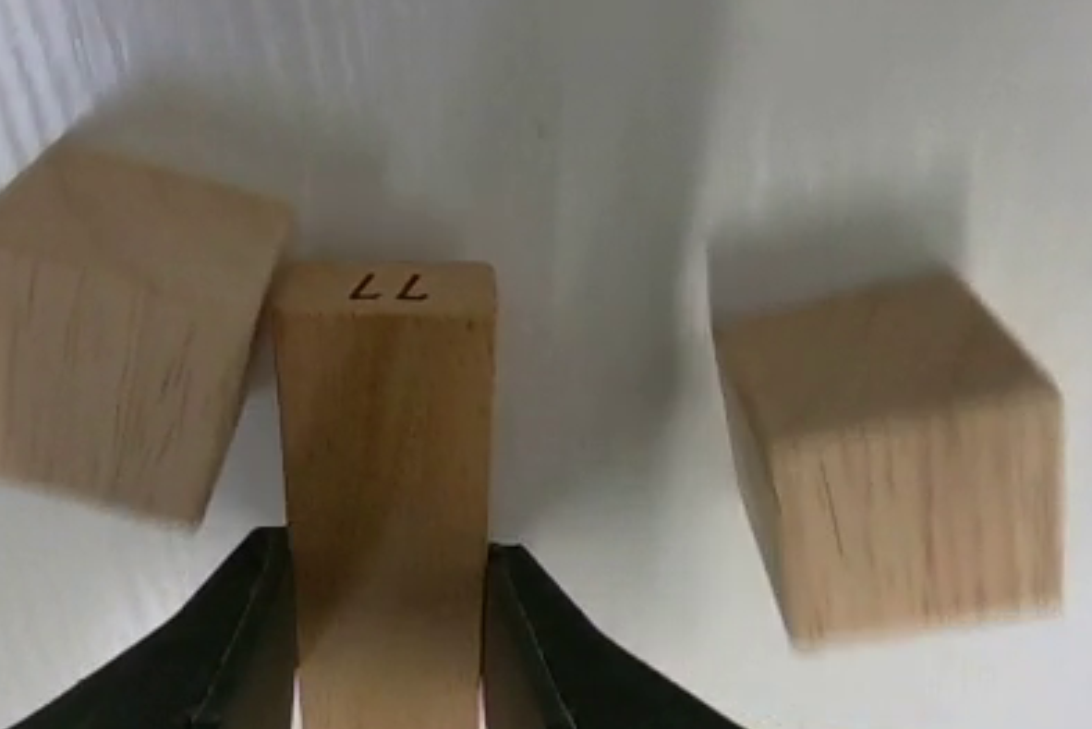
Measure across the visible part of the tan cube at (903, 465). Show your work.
True size: about 3.9 cm
Edges: (871, 289), (933, 624)
Size in the image = sqrt((933 - 871)^2 + (624 - 289)^2) = 341 px
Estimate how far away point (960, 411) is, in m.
0.109
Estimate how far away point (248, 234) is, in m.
0.121
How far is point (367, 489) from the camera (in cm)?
12.7
